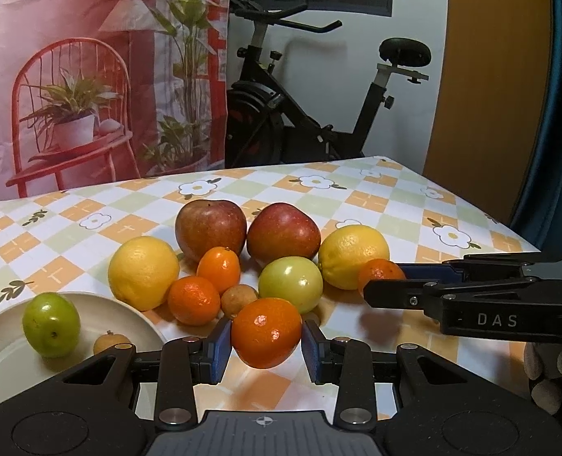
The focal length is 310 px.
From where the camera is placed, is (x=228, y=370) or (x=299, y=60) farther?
(x=299, y=60)

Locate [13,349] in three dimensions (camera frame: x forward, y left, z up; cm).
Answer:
(15.4, 20.6, -8.9)

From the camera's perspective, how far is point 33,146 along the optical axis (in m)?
0.607

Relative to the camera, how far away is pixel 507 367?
0.182 m

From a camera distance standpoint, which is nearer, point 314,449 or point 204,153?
point 314,449

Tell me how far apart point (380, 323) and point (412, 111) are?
4.290 ft

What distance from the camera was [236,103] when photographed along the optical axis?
52.83 inches

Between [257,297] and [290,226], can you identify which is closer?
[257,297]

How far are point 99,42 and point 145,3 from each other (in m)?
0.222

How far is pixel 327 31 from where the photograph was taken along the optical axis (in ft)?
3.997

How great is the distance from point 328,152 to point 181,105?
1.998 ft

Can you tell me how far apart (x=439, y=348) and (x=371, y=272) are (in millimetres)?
89

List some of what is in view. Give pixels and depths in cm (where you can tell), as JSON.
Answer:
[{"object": "small brown longan", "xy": [108, 343]}, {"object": "pale green fruit", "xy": [290, 283], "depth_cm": 21.2}, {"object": "exercise bike", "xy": [291, 107], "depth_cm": 126.8}, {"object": "orange mandarin", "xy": [266, 332], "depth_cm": 13.6}]

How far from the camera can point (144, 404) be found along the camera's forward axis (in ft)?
0.487

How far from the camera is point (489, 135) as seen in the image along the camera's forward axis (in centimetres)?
67.5

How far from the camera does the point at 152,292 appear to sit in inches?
8.01

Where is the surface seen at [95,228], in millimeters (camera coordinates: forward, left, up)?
(325, 224, 3)

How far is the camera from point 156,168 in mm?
1062
